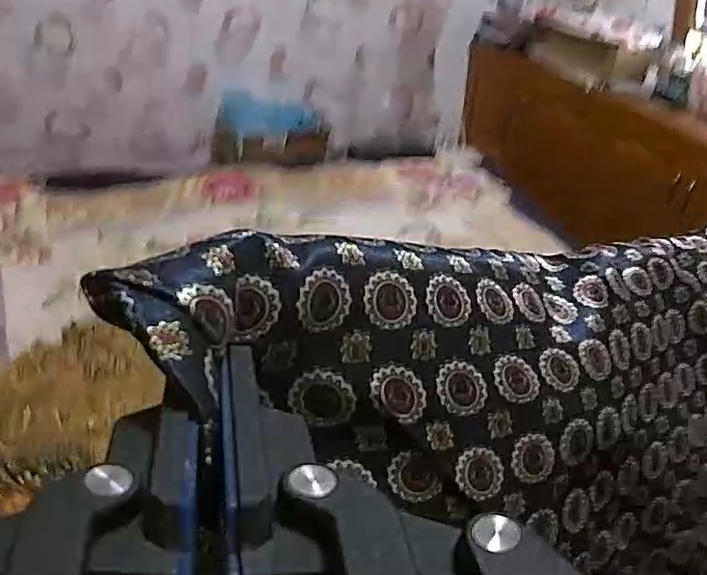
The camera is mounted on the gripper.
Prompt: Is the surface at (73,123) out past 140 centimetres from the camera?
Response: Yes

Prompt: Depth of the surface at (557,172) from the viewer? Round it. Say it as you would aloud.
Response: Two hundred centimetres

Prompt: depth from camera for the surface at (427,166)
Round it. Say it as you would aloud.
Response: One hundred sixty-four centimetres

Prompt: Of the surface at (329,117) and the surface at (577,77), which has the smaller depth?
Response: The surface at (577,77)

Prompt: is the surface at (138,247) nearer to camera compared to the surface at (30,287)
Response: No

